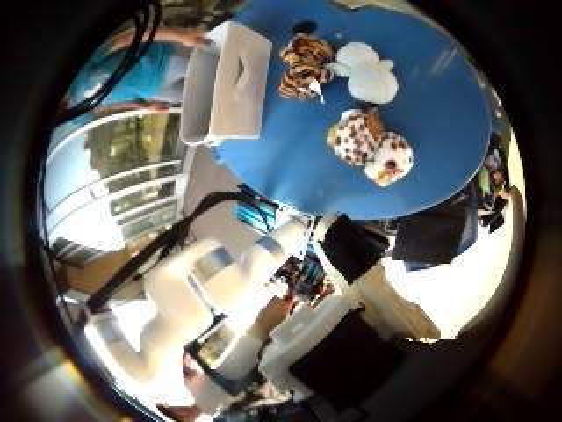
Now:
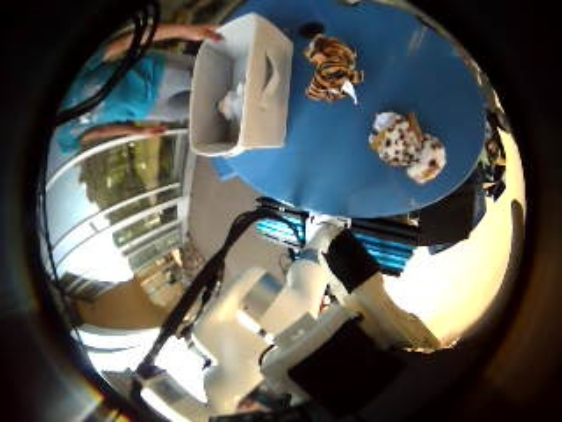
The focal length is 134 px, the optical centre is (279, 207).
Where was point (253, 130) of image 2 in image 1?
[224, 122]
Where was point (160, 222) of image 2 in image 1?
[157, 196]
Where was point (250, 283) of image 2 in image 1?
[202, 252]
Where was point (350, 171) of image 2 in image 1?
[312, 168]
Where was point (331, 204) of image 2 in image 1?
[293, 198]
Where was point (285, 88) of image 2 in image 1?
[261, 85]
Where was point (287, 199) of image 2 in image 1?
[261, 189]
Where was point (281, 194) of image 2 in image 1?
[254, 182]
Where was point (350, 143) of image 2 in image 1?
[315, 141]
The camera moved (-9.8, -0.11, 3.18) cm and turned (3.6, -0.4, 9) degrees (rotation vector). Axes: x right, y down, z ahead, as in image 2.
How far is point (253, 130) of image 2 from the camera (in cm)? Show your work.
In image 1: (224, 122)
Lens distortion: too large to triangulate
Depth ~ 24.2 cm
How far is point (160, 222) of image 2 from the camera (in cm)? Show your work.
In image 1: (157, 196)
Lens distortion: too large to triangulate
Depth ~ 266.6 cm
